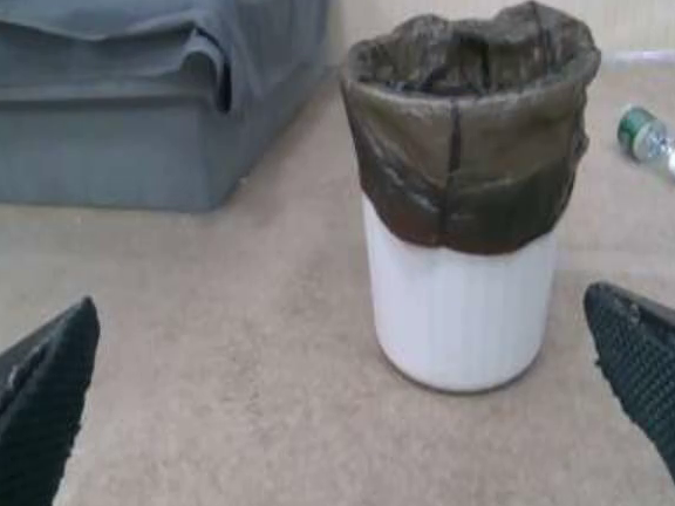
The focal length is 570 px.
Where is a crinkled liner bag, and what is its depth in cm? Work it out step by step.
Position in the image: (465, 110)
Opposite edges: (355, 148), (582, 119)
Size in the image = sqrt((582 - 355)^2 + (148 - 119)^2) = 229 px
True size ≈ 21.2 cm
Depth = focal length * true size / size in the image = 570 * 21.2 / 229 = 52.8 cm
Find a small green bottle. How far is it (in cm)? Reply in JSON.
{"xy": [645, 136], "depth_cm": 95.6}
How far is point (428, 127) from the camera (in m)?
0.503
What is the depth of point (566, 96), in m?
0.497
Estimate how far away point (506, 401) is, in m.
0.589
